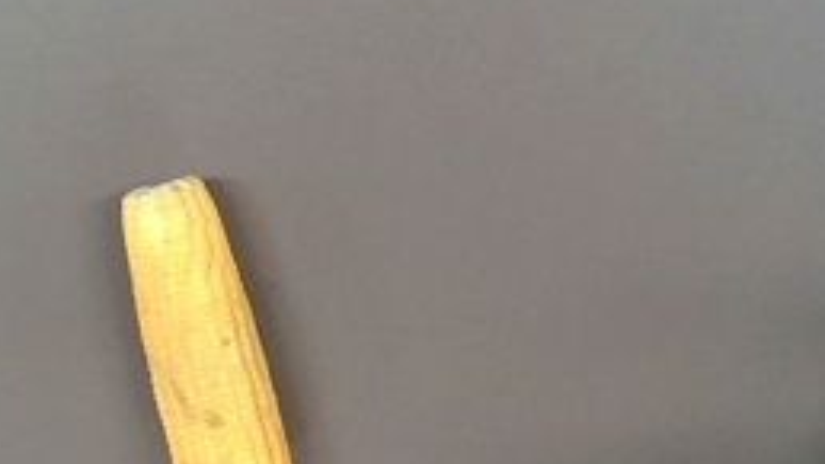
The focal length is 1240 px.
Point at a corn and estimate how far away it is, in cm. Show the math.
Position in the image: (209, 366)
Edges: (150, 368), (259, 341)
Apparent span = sqrt((259 - 150)^2 + (368 - 341)^2) = 112 px
True span: about 4.7 cm
Distance from the camera = focal length * true span / apparent span = 1240 * 4.7 / 112 = 52.0 cm
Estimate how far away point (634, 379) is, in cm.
56.9
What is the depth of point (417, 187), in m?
0.553
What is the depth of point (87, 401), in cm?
57.6
